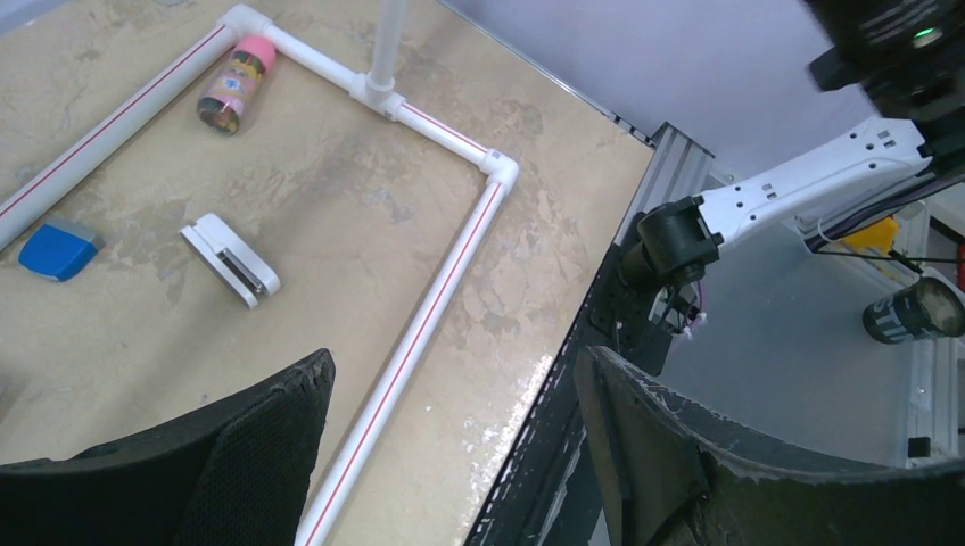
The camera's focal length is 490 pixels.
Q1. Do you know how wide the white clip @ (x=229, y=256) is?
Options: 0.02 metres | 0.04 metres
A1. 0.04 metres

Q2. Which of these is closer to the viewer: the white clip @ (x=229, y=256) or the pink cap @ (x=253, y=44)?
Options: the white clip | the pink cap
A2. the white clip

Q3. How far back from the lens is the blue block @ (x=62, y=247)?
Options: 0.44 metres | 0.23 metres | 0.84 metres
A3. 0.44 metres

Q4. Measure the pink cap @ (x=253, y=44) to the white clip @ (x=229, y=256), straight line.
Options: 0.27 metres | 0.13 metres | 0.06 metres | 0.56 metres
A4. 0.27 metres

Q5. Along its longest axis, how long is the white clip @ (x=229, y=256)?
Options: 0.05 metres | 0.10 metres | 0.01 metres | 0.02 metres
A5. 0.10 metres

